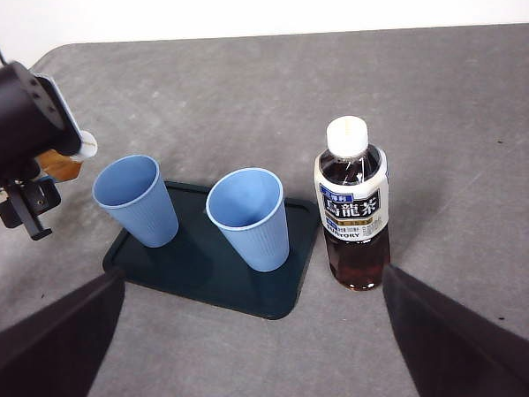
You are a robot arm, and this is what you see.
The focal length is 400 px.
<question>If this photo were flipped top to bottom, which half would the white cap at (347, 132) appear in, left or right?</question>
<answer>Right</answer>
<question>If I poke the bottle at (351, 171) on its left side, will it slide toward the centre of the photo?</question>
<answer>No</answer>
